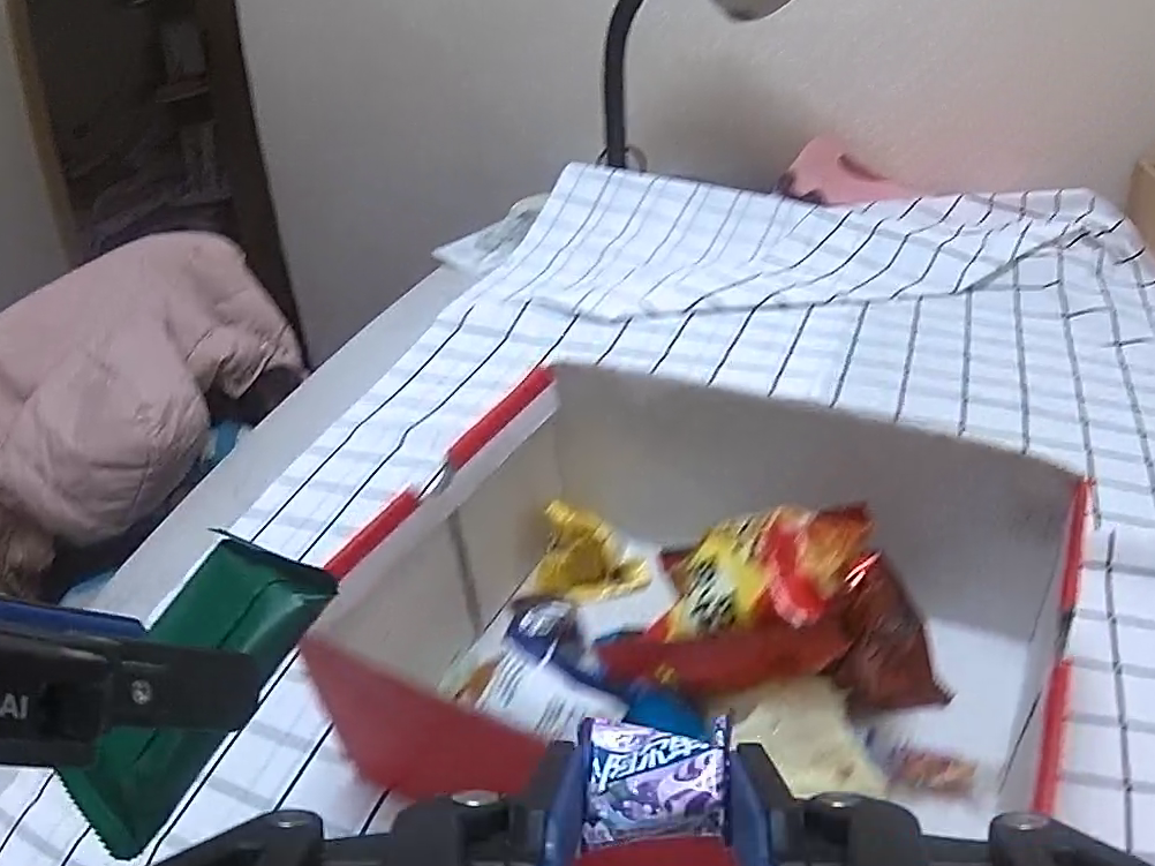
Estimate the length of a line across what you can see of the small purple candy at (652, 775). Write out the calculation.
Physical size ~ 2.0 cm
Endpoints: (652, 730), (654, 839)
Size in the image = sqrt((654 - 652)**2 + (839 - 730)**2) = 109 px
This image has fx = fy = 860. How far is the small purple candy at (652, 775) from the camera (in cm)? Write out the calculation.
Distance = focal length * physical size / size in the image = 860 * 2.0 / 109 = 15.8 cm
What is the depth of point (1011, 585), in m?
0.406
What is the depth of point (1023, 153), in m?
0.928
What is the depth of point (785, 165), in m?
1.025
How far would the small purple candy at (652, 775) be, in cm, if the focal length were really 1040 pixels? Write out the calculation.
Distance = focal length * physical size / size in the image = 1040 * 2.0 / 109 = 19.1 cm
